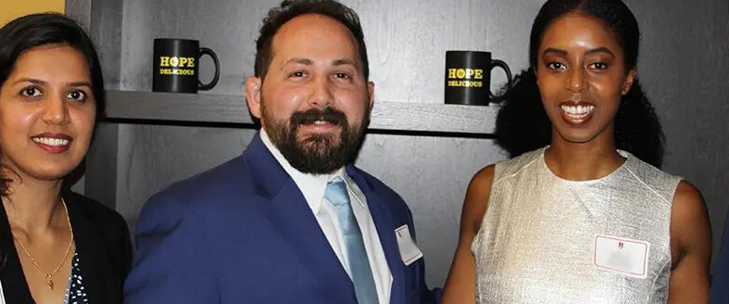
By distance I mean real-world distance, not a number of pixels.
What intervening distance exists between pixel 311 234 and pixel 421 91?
117 cm

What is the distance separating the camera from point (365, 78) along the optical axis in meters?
2.28

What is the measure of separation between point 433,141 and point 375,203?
86 cm

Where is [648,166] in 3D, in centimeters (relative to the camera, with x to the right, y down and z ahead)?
(73, 4, 246)

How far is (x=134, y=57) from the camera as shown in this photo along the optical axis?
3.11m

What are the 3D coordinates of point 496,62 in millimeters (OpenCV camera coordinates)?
(395, -267, 2862)

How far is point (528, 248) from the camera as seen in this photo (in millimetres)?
2386

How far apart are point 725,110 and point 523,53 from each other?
0.67m

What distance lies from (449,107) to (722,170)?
0.81 m

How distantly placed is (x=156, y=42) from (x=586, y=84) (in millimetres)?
1265

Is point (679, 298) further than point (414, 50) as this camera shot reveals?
No

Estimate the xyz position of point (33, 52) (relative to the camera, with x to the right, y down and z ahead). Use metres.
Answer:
(-0.73, -0.22, 2.15)

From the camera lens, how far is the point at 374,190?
2.43 m

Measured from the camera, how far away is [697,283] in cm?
230

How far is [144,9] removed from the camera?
3106mm

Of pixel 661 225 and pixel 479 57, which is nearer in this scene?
pixel 661 225

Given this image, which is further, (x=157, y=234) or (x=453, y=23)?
(x=453, y=23)

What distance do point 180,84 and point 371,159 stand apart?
2.34ft

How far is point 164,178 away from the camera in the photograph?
3.17 metres

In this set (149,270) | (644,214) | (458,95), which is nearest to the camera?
(149,270)

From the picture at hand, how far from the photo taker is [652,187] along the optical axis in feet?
7.79

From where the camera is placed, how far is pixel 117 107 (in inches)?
108

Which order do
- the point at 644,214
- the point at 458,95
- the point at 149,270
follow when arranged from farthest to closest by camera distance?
the point at 458,95 > the point at 644,214 > the point at 149,270
